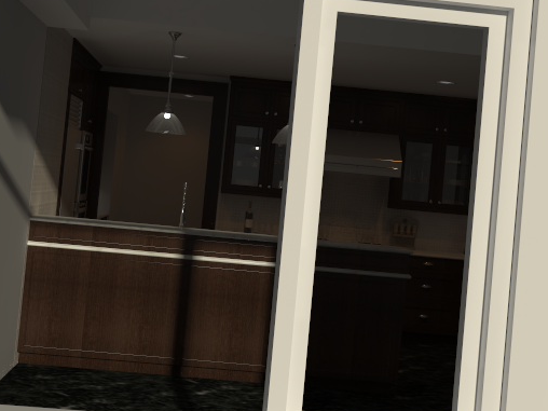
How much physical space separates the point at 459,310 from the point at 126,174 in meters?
5.78

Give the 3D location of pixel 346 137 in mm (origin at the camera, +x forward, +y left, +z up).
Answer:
(10078, -769, 723)

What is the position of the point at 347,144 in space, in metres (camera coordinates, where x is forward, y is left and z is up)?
(10.01, -0.77, 0.65)

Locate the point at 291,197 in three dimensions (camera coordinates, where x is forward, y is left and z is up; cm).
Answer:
(326, -6, 3)

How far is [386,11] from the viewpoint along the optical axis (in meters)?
3.33

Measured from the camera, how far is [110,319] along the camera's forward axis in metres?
7.07

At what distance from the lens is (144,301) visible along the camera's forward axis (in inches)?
279

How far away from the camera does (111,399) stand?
20.6 feet

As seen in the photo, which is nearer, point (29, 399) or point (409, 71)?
point (29, 399)

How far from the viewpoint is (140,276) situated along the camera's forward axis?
7072 mm

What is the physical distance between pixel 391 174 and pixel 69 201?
10.8 feet

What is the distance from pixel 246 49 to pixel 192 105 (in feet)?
19.8

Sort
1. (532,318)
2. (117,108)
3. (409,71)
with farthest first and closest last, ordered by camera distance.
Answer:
(117,108), (409,71), (532,318)

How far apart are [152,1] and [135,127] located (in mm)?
6981

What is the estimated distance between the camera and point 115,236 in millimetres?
7048

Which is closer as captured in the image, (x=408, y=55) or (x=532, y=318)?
(x=532, y=318)

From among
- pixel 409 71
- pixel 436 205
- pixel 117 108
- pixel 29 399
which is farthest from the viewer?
pixel 117 108

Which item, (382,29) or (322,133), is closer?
(322,133)

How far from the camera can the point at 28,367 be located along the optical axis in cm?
698

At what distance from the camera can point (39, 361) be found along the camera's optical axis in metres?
7.11

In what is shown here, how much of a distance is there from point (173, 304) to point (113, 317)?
17.5 inches

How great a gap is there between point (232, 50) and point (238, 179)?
2.32 meters

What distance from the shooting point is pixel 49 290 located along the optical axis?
7026 mm
